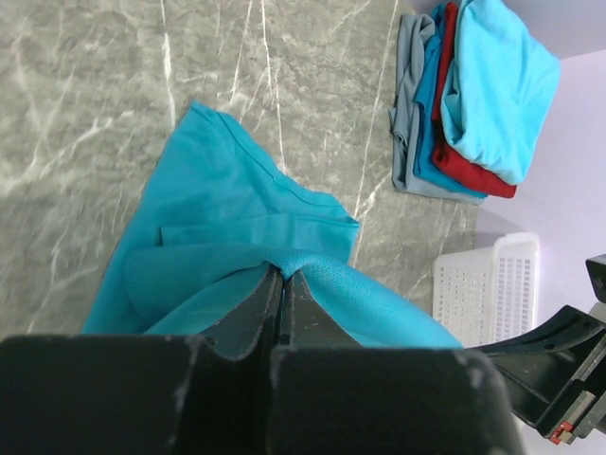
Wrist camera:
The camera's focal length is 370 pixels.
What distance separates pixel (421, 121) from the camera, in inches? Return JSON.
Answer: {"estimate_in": 18.8}
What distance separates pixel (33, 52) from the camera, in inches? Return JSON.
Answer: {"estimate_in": 8.4}
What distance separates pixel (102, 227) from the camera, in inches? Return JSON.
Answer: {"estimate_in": 9.7}
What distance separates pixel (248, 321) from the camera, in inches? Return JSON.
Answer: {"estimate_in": 3.5}
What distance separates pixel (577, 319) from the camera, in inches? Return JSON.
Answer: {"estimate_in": 12.0}
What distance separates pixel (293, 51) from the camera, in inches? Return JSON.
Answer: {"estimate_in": 14.1}
